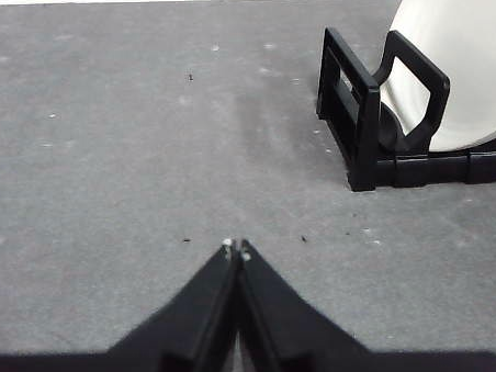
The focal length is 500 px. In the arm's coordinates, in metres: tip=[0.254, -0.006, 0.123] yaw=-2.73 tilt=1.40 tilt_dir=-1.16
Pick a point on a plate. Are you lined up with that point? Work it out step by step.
Plate: at (489, 8)
Where the gripper would land if lowered vertically: below the image
Gap right in the image ≈ 0.187 m
Gap up in the image ≈ 0.273 m
Image right, in the arm's axes = (cos(yaw), sin(yaw)) = (cos(-2.73), sin(-2.73)) = (-0.916, -0.400)
Image up, in the arm's axes = (-sin(yaw), cos(yaw)) = (0.400, -0.916)
Move = gap right * image right + gap up * image up = 0.187 * (-0.916, -0.400) + 0.273 * (0.400, -0.916) = (-0.062, -0.325) m
Goal = tip + move = (0.254, -0.006) + (-0.062, -0.325) = (0.192, -0.331) m
Length of the move = sqrt((-0.062)^2 + (-0.325)^2) = 0.331 m
Lined up (within 0.02 m)? 0.331 >= 0.02, so no
